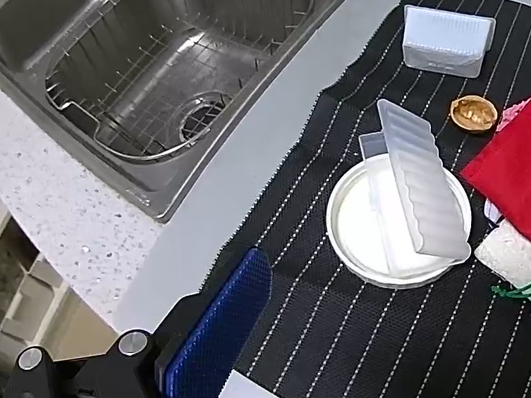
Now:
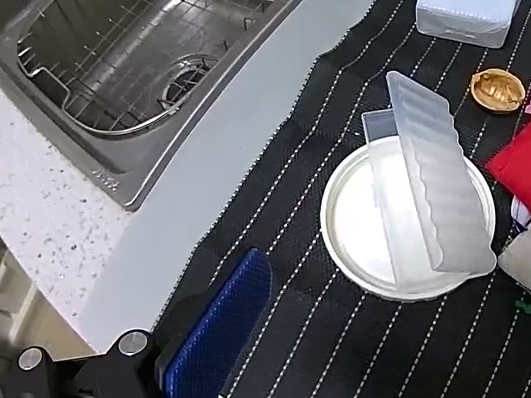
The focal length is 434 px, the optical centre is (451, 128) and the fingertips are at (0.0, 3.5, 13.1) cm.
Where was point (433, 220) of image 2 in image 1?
[418, 220]
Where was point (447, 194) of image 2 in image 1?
[430, 199]
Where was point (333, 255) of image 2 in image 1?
[338, 252]
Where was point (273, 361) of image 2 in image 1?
[287, 342]
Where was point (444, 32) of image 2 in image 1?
[427, 65]
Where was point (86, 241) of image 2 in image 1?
[121, 249]
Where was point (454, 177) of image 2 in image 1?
[435, 185]
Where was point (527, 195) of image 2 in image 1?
[496, 197]
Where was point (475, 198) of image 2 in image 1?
[454, 201]
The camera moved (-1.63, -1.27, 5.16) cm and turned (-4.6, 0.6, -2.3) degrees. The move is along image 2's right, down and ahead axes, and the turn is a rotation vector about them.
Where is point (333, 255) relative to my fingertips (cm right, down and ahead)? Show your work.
In image 1: (338, 252)
Lens distortion: small
Corrected for the turn = (338, 252) rotated by (4.6, -0.6, 2.3) degrees = (331, 211)
Parallax in y = 211 - 255 = -44 px
Pixels from centre = 211 - 128 = 83 px
Depth = (focal length * move down - pixels from centre * move ahead) / parallax = (434 * (-1.27) - 83 * 5.16) / (-44) = (-551.18 - 428.28) / (-44) = -979.46 / (-44) = 22.3 cm
Right of the camera: about -6.4 cm
Down from the camera: about 6.9 cm
Offset = (right, down, depth) - fingertips = (-6.4, 6.9, 22.3) - (0.0, 3.5, 13.1) = (-6.4, 3.4, 9.2) cm
Is that point where the fingertips would close? no
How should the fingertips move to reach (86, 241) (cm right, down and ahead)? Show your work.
In image 1: (121, 249)
Lens distortion: too large to triangulate
Depth: about 20.7 cm
Right of the camera: about -24.6 cm
Down from the camera: about 7.7 cm
Offset = (right, down, depth) - fingertips = (-24.6, 7.7, 20.7) - (0.0, 3.5, 13.1) = (-24.6, 4.2, 7.6) cm
Is that point where the fingertips would close? no
